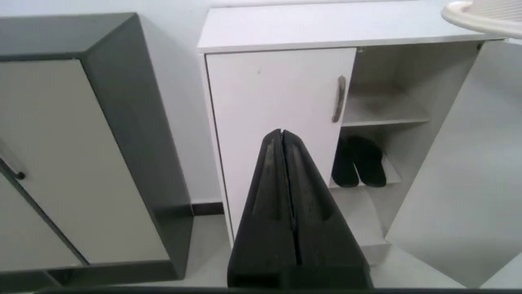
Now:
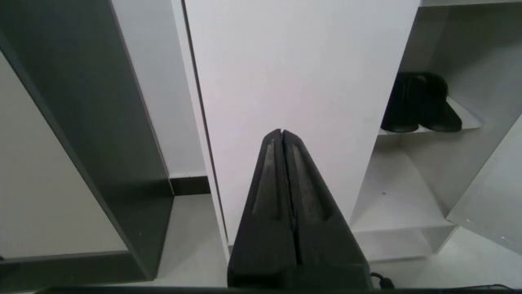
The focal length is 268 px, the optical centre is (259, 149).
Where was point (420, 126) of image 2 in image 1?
[360, 182]
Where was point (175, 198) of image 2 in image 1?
[195, 217]
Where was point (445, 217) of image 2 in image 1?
[384, 238]
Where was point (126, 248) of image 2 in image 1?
[168, 257]
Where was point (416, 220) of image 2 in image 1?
[364, 239]
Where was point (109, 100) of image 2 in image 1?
[161, 163]
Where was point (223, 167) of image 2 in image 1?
[234, 211]
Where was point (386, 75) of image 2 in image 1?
[327, 166]
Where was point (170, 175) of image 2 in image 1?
[191, 201]
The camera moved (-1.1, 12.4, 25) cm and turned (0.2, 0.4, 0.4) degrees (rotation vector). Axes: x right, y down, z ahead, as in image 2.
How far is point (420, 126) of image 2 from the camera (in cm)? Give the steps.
In image 1: (360, 182)
Lens distortion: small
With the camera's turn undone = (360, 182) rotated by (-0.2, -0.4, -0.4) degrees = (358, 182)
Shift in x = 358 − 420 = -62 px
Pixels from centre = 358 − 259 = 99 px
Depth = (focal length × move right − pixels from centre × move ahead) / shift = (268 × (-1.1) − 99 × 25) / (-62) = (-294.8 − 2475) / (-62) = -2769.8 / (-62) = 44.7 cm
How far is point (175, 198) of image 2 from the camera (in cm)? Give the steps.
In image 1: (195, 217)
Lens distortion: small
With the camera's turn undone = (195, 217) rotated by (-0.2, -0.4, -0.4) degrees = (193, 219)
Shift in y = 219 − 198 = 21 px
Pixels from centre = 219 − 149 = 70 px
Depth = (focal length × move down − pixels from centre × move ahead) / shift = (268 × 12.4 − 70 × 25) / 21 = (3323.2 − 1750) / 21 = 1573.2 / 21 = 74.9 cm
